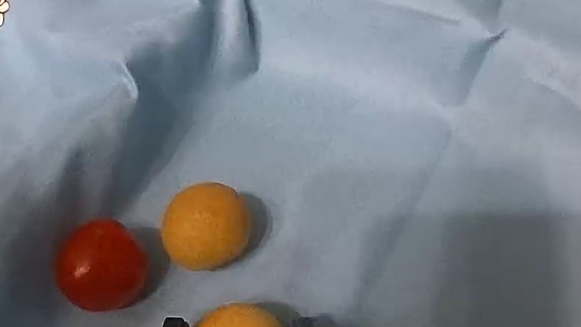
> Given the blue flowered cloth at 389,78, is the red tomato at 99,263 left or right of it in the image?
left
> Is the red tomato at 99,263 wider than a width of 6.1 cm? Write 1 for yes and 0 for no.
0
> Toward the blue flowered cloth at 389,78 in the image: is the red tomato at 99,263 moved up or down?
up
